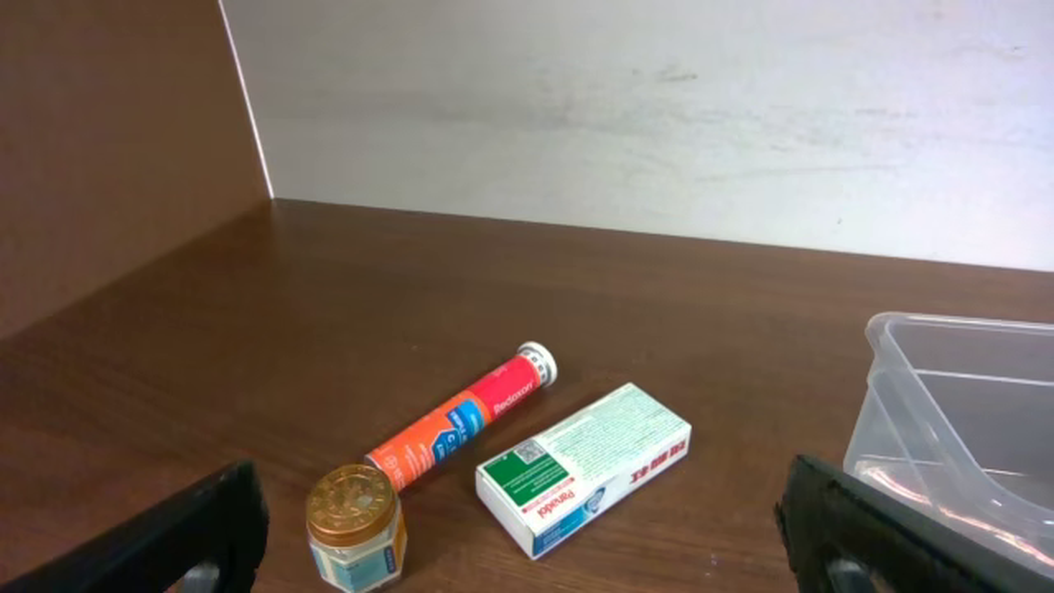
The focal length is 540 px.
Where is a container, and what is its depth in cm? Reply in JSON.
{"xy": [550, 485], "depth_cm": 27.4}
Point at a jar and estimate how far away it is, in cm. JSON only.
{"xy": [356, 527], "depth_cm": 22.9}
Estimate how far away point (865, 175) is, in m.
0.53
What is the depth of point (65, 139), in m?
0.49
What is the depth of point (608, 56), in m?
0.55
